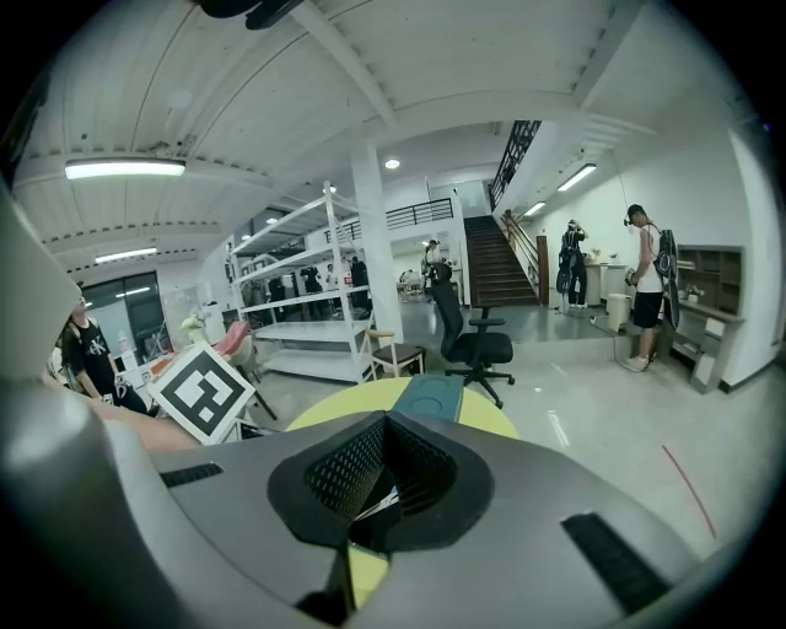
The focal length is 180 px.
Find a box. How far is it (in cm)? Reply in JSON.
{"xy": [431, 396], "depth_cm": 43.8}
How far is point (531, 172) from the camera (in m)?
2.14
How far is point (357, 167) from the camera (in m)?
1.56
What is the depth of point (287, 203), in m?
4.66
